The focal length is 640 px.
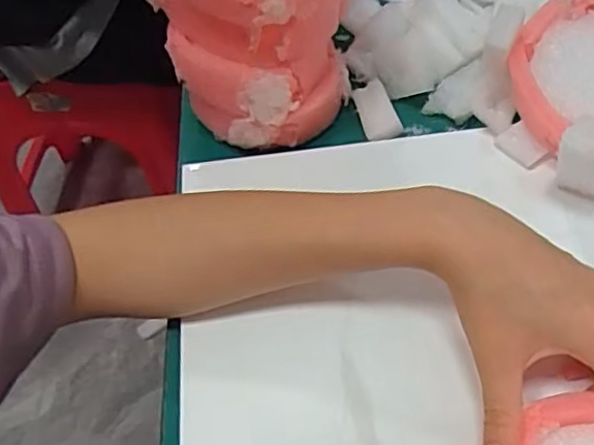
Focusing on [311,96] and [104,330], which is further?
[104,330]

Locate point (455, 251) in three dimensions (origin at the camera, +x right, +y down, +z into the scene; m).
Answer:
(0.069, 0.012, 0.272)

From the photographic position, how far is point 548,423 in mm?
279

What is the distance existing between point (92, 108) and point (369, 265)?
717 millimetres

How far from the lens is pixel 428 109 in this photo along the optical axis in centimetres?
43.0

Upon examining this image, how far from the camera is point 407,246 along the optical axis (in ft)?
0.926

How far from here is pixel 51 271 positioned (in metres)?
0.329

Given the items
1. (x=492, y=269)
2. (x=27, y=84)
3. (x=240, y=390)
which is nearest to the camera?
(x=492, y=269)

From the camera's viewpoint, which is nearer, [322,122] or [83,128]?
[322,122]

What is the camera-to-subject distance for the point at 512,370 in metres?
0.273

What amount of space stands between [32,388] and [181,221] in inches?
36.81

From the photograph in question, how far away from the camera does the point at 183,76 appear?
40.7 cm

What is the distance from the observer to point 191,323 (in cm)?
35.0

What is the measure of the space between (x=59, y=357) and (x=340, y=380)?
96.3 cm

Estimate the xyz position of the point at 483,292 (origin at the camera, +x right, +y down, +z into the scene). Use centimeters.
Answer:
(8.1, 3.0, 27.1)

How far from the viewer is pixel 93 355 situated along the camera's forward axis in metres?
1.178

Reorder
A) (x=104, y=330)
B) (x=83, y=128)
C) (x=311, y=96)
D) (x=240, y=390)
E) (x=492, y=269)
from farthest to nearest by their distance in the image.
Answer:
(x=104, y=330), (x=83, y=128), (x=311, y=96), (x=240, y=390), (x=492, y=269)

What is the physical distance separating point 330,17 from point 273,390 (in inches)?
8.40

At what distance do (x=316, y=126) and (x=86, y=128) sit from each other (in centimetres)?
62.7

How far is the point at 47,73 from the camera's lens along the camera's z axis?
2.780 ft

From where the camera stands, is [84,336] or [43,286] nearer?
[43,286]

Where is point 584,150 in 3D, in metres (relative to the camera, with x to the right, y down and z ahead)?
(0.152, -0.038, 0.322)

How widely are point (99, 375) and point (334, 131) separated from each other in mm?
851
